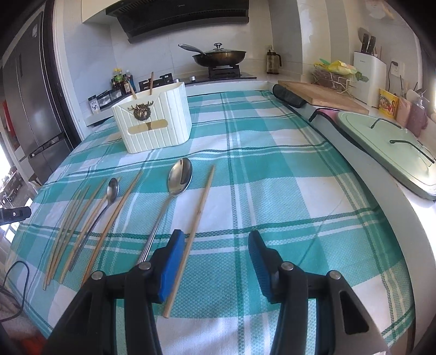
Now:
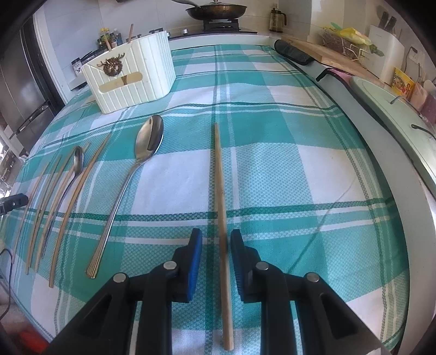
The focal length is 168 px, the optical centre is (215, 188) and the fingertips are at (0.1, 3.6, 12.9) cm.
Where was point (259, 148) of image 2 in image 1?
[267, 182]
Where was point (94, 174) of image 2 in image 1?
[131, 203]
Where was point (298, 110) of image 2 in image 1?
[295, 149]
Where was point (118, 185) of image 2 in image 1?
[156, 212]
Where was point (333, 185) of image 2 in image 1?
[325, 203]
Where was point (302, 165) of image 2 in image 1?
[300, 192]
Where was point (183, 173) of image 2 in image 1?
[211, 203]
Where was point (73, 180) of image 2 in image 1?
[107, 206]
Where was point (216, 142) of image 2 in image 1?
[234, 179]
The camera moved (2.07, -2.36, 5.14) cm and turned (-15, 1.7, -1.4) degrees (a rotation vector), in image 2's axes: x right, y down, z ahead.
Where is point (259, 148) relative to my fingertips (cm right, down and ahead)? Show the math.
Same point in image 1: (267, 182)
Lens distortion: too large to triangulate
Estimated depth ≈ 17.6 cm
Right of the camera ≈ 4.9 cm
Down from the camera ≈ -4.5 cm
From the fingertips = (right, down, depth) − fingertips = (4.9, -4.5, 17.6) − (0.1, 3.6, 12.9) = (4.8, -8.1, 4.7) cm
Is that point where the fingertips would close? no
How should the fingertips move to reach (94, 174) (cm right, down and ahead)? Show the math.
Same point in image 1: (131, 203)
Lens distortion: too large to triangulate
Estimated depth ≈ 17.7 cm
Right of the camera ≈ -15.8 cm
Down from the camera ≈ -1.9 cm
From the fingertips = (right, down, depth) − fingertips = (-15.8, -1.9, 17.7) − (0.1, 3.6, 12.9) = (-15.9, -5.5, 4.8) cm
Is that point where the fingertips would close? no
